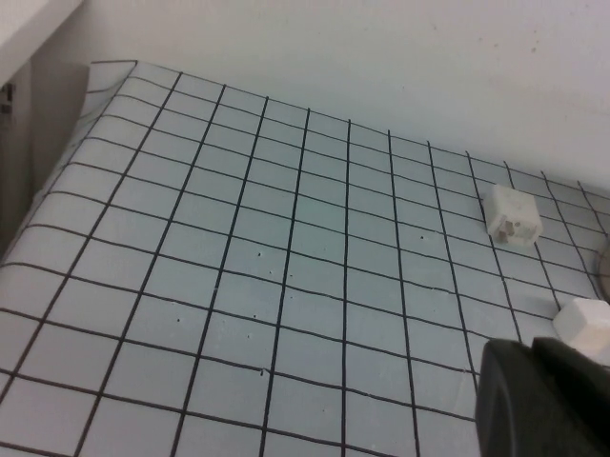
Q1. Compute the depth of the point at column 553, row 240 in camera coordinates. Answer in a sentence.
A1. Measured from the camera, the point at column 553, row 240 is 60.7 centimeters away.

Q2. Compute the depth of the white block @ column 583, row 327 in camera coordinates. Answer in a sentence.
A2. Measured from the camera, the white block @ column 583, row 327 is 47.2 centimeters away.

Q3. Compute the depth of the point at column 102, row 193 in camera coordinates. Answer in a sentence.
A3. Measured from the camera, the point at column 102, row 193 is 47.2 centimeters away.

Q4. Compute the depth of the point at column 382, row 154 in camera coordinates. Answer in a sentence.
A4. Measured from the camera, the point at column 382, row 154 is 65.0 centimeters away.

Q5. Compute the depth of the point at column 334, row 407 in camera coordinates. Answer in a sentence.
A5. Measured from the camera, the point at column 334, row 407 is 37.0 centimeters away.

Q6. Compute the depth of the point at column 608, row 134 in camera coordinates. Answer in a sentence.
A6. Measured from the camera, the point at column 608, row 134 is 70.6 centimeters away.

